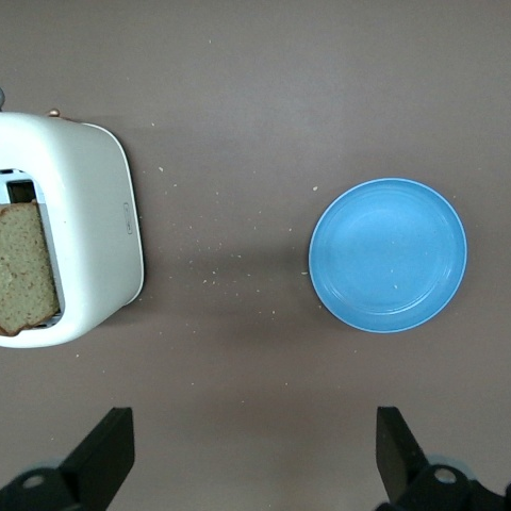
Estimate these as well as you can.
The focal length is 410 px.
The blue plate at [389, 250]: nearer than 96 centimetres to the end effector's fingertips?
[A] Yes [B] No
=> A
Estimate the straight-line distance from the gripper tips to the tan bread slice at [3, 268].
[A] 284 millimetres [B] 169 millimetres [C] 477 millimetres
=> A
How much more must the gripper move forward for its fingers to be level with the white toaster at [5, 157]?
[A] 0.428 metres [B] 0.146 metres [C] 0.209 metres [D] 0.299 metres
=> C
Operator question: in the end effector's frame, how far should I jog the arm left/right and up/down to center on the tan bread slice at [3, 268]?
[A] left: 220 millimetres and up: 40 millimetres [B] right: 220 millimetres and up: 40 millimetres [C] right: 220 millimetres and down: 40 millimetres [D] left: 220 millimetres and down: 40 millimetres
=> A
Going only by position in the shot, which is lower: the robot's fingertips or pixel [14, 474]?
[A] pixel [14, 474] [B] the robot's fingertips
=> A
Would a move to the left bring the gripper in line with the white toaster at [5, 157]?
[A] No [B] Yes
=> B
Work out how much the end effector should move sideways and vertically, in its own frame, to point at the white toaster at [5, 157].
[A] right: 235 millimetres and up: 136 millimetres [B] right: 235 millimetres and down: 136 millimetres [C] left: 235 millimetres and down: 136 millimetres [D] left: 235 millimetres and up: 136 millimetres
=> D
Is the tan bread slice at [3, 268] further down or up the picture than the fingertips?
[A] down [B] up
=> B
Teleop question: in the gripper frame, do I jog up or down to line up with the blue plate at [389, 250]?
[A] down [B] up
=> B
